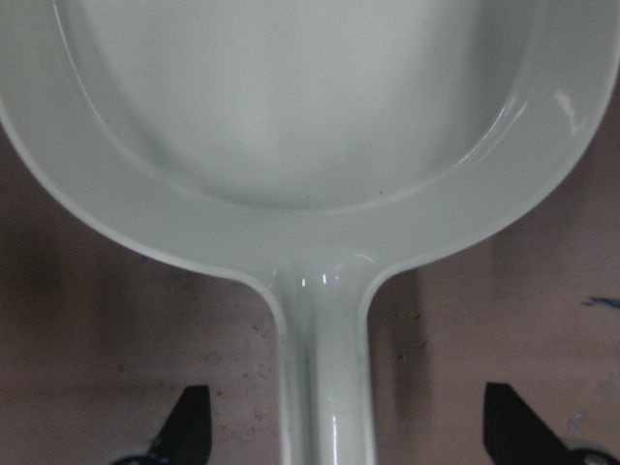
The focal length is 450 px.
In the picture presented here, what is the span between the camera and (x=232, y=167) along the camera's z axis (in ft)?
0.66

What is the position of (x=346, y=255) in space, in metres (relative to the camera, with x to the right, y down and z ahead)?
(0.012, 0.008, 0.153)

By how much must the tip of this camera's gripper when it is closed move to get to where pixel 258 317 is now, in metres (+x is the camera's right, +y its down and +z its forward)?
(-0.037, -0.018, 0.053)

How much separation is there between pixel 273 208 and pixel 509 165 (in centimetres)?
9.8

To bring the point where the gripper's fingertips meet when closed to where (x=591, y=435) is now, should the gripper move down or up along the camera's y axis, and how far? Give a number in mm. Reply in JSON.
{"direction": "down", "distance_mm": 45}

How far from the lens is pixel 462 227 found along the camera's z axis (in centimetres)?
15.1

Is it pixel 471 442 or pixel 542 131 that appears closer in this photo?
pixel 542 131

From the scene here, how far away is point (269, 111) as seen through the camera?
0.20 metres

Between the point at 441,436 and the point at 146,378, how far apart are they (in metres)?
0.15

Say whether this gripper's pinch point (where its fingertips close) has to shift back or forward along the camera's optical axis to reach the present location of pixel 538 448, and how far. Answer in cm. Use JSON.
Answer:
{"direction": "back", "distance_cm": 5.0}

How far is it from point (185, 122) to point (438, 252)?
0.397ft

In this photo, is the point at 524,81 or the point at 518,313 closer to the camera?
the point at 524,81

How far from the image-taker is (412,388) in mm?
220

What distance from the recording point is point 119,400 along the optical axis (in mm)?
217

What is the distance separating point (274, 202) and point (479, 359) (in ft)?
0.41

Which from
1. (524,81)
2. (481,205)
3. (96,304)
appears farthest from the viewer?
(96,304)

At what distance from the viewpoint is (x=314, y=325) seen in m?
0.15

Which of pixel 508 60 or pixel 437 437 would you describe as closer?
pixel 508 60

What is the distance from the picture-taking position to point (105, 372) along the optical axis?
0.21 meters

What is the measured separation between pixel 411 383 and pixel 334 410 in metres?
0.09

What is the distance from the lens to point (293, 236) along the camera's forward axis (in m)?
0.17

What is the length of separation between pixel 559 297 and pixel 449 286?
0.176 ft

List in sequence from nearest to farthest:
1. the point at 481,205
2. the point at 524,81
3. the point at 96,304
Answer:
the point at 481,205
the point at 524,81
the point at 96,304

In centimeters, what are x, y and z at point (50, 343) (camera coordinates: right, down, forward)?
(-12.3, 5.2, 21.2)

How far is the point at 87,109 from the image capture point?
0.19m

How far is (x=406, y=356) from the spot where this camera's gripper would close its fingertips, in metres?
0.07

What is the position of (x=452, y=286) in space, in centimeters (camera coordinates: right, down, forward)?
(6.7, 2.5, 21.3)
